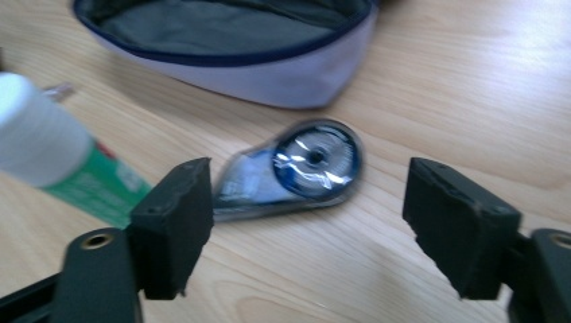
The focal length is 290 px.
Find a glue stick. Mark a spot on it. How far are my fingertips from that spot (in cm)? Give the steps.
Where the fingertips would meet: at (307, 183), depth ≈ 11.2 cm
Glue stick: at (54, 156), depth ≈ 9.3 cm
Forward = object depth - fingertip depth = 9.3 - 11.2 = -1.9 cm
Right of the fingertips ≈ -8.2 cm
Down from the fingertips ≈ -1.0 cm
Total distance = √(forward² + right² + down²) = √((-1.9)² + (-8.2)² + (-1.0)²) = 8.5 cm
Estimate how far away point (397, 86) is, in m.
0.180
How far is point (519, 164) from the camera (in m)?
0.142
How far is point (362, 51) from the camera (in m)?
0.180
